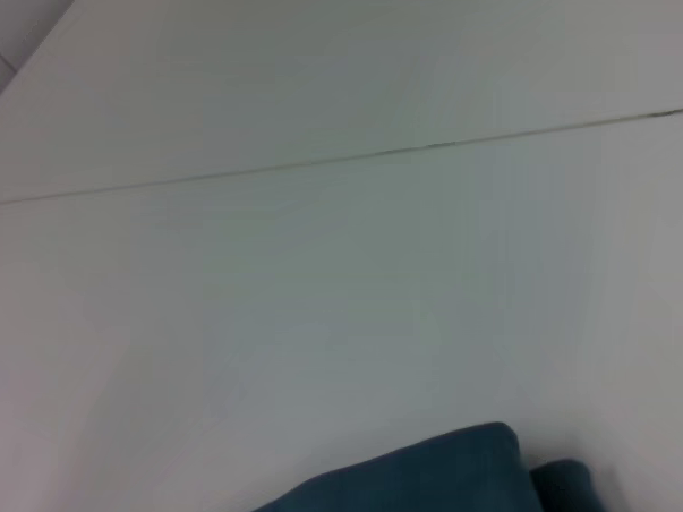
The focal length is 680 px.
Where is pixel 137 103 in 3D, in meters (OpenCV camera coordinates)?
(-0.174, -0.130, 0.594)

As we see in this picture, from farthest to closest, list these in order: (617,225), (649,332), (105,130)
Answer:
(105,130) → (617,225) → (649,332)

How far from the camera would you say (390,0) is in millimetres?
483

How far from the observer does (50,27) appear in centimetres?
88.5

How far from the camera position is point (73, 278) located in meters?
0.47

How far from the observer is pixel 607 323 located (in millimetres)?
255

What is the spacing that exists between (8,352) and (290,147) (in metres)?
0.22

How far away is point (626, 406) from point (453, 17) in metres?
0.28

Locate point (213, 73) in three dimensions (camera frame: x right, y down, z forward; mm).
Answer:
(-103, -147, 556)

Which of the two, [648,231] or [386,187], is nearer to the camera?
[648,231]

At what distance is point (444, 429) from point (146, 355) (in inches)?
7.33

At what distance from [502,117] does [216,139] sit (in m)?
0.22

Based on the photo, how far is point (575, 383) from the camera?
0.25 meters

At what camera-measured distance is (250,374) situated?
330 millimetres

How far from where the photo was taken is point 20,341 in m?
0.45

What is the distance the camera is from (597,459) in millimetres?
227

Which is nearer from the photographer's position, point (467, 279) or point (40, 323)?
point (467, 279)

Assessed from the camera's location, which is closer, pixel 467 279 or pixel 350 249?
pixel 467 279

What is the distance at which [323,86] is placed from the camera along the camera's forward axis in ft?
1.51

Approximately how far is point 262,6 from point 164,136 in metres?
0.15

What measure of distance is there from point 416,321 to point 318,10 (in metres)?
0.32

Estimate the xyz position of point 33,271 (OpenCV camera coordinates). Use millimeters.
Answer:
(-221, 11, 503)

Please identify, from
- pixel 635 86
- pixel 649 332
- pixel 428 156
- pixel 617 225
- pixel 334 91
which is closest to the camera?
pixel 649 332
